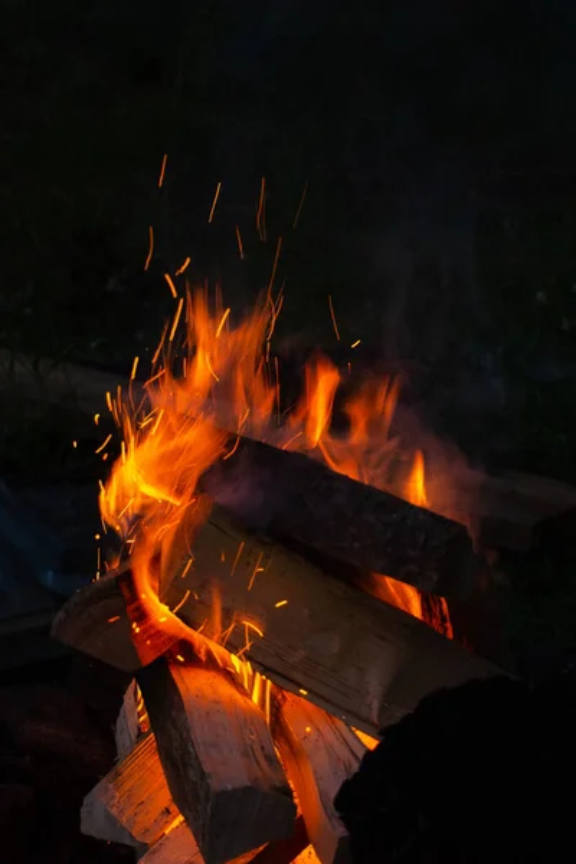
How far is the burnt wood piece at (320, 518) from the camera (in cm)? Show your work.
Edges: (208, 469), (472, 581)
Real size: about 27.3 cm
Size in pixels = sqrt((472 - 208)^2 + (581 - 469)^2) = 287 px
Focal length: about 2370 px
Depth = focal length * real size / size in pixels = 2370 * 27.3 / 287 = 225.4 cm
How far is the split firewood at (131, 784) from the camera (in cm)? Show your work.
Edges: (157, 750), (81, 831)
Real size: about 11.6 cm
Size in pixels = sqrt((157 - 81)^2 + (831 - 750)^2) = 111 px
Depth = focal length * real size / size in pixels = 2370 * 11.6 / 111 = 247.7 cm
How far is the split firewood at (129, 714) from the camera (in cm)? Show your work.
Edges: (138, 686), (117, 759)
Real size: about 8.6 cm
Size in pixels = sqrt((138 - 117)^2 + (759 - 686)^2) = 76 px
Depth = focal length * real size / size in pixels = 2370 * 8.6 / 76 = 268.2 cm
